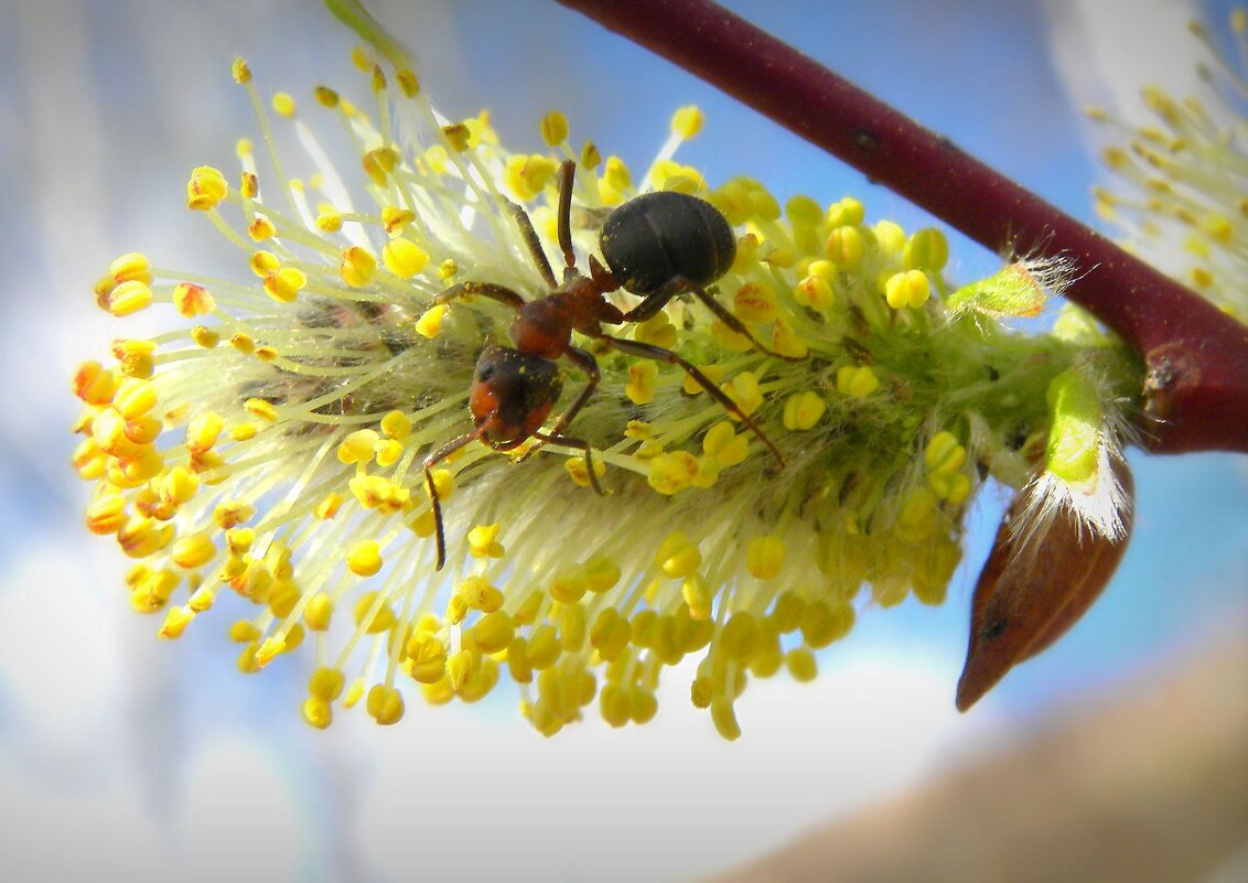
Operator: I'm curious how wide the yellow pollen cluster at 527,521 is. [centimeters]
Robot: 1.4cm.
Operator: Please compute the straight-line distance between the ant at 547,324 and the yellow pollen cluster at 527,521. [centimeters]
Robot: 0.5cm.
Operator: How far off is the reddish bud scale at 1036,590 from whoever took this picture, in centimeters?
Robot: 3.5cm.
